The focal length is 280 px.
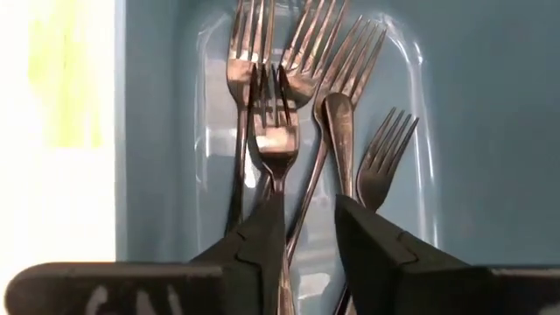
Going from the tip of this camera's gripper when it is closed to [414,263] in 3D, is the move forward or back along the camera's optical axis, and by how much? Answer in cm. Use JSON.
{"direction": "back", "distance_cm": 5.1}

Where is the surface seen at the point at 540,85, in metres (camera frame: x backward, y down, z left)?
(-0.138, -0.036, -0.126)

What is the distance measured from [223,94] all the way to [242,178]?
4.9 cm

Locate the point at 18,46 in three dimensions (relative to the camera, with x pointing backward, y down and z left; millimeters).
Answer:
(-134, -53, 126)

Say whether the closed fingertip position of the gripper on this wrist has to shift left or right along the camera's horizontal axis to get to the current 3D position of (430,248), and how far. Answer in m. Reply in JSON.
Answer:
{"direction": "right", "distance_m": 0.024}

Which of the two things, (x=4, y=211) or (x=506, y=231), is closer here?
(x=4, y=211)

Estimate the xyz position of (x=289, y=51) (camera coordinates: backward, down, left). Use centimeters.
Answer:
(-16.8, -6.4, -0.3)

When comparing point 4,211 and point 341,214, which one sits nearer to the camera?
point 341,214

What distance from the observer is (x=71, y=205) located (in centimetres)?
13.6

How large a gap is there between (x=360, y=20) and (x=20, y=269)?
228 millimetres

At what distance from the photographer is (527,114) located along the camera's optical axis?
0.144 metres

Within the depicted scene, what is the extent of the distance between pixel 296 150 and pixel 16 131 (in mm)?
136

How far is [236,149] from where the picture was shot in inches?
6.20

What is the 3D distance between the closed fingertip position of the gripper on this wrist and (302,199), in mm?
56

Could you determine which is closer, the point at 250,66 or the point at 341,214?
the point at 341,214

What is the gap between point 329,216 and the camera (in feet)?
0.559

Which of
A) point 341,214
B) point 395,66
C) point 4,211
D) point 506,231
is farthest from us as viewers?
point 395,66

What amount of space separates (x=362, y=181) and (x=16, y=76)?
188mm

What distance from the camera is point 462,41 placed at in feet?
0.557

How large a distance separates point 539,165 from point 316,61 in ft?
0.422

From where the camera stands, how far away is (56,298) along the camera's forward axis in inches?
1.39

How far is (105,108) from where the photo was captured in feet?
0.468

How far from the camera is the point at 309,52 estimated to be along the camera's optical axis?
0.171 metres

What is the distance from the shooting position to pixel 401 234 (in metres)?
0.073

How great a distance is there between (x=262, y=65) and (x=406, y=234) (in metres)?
0.124

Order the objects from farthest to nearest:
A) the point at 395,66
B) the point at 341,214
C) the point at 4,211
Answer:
the point at 395,66, the point at 4,211, the point at 341,214

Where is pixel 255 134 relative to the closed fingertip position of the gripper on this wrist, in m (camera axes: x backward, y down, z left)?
(-0.046, -0.032, 0.026)
